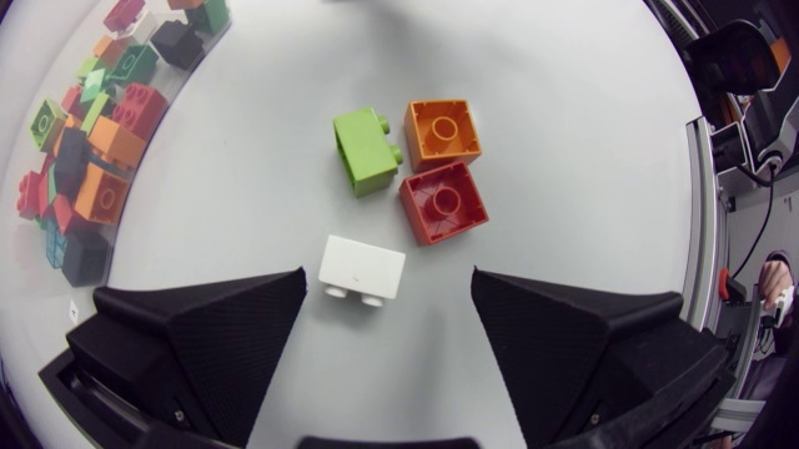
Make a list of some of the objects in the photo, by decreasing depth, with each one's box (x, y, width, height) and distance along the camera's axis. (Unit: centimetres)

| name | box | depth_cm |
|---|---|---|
| orange toy brick | [404, 100, 78, 72] | 14.2 |
| red toy brick | [400, 161, 88, 83] | 13.6 |
| teal toy brick | [185, 0, 45, 35] | 13.6 |
| black toy brick | [151, 20, 54, 50] | 11.7 |
| teal toy brick | [333, 107, 70, 90] | 11.7 |
| white toy brick | [320, 236, 86, 71] | 10.8 |

